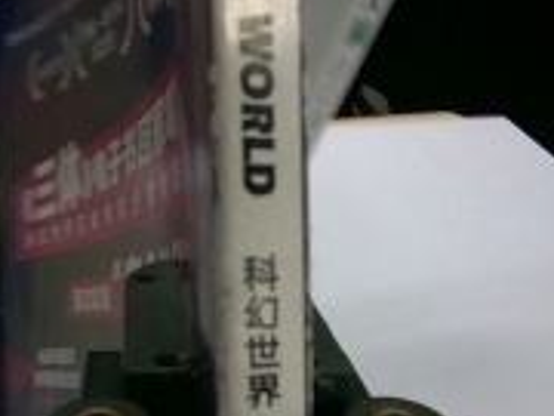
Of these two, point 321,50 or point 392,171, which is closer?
point 321,50

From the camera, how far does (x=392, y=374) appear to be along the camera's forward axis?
0.409 meters

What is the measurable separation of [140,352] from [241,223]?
1.19 inches

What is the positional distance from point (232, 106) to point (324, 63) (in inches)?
6.81

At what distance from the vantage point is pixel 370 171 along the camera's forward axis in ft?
1.902

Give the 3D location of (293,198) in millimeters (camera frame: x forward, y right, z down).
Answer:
(65, 1, -1)

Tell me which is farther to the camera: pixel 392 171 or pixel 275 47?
pixel 392 171

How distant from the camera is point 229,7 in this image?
0.064 metres

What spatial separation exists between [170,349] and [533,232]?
1.794ft

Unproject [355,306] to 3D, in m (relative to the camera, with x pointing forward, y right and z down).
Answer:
(0.444, 0.049, 0.064)

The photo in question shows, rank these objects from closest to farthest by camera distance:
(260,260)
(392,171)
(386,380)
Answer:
(260,260) < (386,380) < (392,171)

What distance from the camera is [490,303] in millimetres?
497

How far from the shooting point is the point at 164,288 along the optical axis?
11.2 cm

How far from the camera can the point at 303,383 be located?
6.6cm

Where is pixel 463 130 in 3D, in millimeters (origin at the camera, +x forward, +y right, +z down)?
(694, 174, -72)

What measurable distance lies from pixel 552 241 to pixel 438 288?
0.147m

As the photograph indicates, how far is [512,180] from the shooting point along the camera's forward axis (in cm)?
64.8

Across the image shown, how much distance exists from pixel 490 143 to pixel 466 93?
0.904 m

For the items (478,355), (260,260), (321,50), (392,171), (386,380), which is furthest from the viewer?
(392,171)

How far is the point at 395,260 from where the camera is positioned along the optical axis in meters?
0.497

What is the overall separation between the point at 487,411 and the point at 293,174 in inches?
15.32

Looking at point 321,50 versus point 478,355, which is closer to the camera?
point 321,50

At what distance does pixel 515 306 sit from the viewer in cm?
50.1
